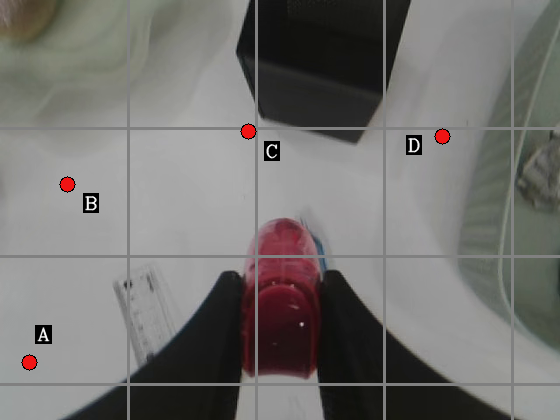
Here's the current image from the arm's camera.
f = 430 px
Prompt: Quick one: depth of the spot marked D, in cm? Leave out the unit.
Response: 30

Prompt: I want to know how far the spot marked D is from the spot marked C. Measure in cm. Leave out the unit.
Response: 14

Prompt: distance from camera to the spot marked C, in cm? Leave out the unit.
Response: 31

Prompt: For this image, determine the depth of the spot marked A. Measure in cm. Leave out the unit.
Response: 30

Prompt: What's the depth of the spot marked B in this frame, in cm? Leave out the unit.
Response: 31

